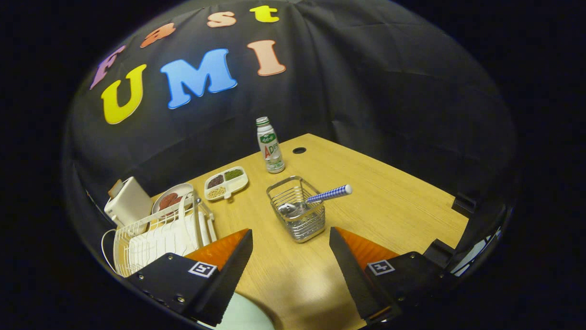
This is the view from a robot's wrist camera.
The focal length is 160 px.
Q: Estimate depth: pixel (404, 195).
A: 302 millimeters
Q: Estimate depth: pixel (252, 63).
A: 644 millimeters
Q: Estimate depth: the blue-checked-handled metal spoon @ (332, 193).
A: 211 millimeters
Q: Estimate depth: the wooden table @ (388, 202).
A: 299 millimeters
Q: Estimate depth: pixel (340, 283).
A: 165 millimeters
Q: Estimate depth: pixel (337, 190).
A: 205 millimeters
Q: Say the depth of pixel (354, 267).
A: 75 millimeters
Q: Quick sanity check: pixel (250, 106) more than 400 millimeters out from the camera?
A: Yes
